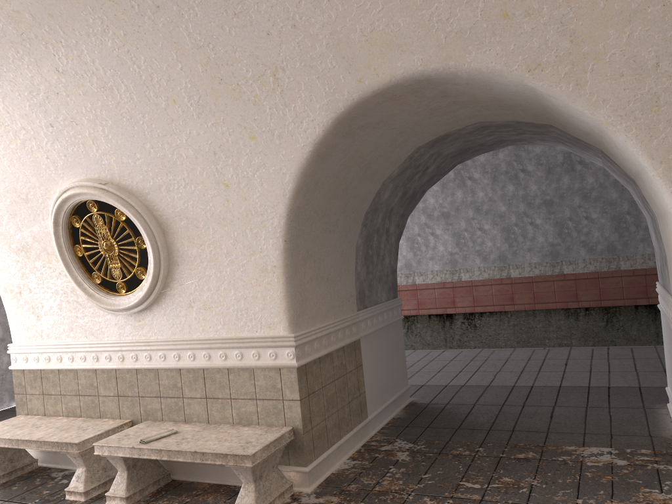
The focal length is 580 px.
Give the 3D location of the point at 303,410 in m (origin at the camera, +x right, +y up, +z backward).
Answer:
(-0.26, -1.24, -4.57)

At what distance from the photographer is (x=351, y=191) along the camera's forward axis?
5045mm

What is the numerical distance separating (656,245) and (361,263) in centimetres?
273

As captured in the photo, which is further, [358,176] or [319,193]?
[358,176]

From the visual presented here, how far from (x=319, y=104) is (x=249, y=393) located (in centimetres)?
238

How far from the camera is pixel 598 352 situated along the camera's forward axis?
27.7 ft

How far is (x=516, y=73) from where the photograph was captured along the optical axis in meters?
3.32

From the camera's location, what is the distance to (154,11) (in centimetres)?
360

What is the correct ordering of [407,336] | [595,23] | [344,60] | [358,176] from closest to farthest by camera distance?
[595,23], [344,60], [358,176], [407,336]

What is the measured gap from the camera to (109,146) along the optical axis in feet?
15.0

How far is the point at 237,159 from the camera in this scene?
4257 mm

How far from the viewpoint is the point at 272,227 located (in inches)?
174

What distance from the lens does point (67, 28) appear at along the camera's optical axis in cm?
383

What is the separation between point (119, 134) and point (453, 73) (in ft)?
8.42

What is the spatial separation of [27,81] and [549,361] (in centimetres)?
715

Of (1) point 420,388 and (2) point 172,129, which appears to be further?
(1) point 420,388

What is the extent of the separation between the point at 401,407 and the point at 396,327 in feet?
2.96

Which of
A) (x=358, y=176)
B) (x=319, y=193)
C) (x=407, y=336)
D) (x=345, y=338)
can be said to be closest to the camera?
(x=319, y=193)

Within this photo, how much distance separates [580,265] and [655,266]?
4.15 ft

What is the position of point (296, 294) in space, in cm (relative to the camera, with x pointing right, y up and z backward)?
(-32, -34, -463)

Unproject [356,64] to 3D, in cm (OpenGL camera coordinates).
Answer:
(13, 115, -356)

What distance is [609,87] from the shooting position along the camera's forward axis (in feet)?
10.5

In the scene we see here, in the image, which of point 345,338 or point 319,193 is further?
point 345,338
